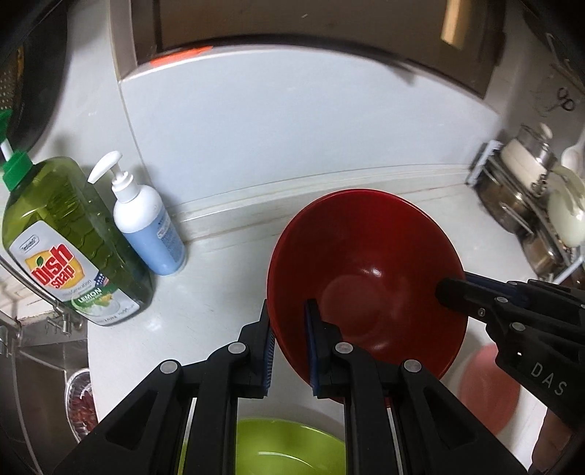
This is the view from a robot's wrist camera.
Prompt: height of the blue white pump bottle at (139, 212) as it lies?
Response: 18.4 cm

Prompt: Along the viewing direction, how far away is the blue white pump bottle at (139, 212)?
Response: 18.6 cm

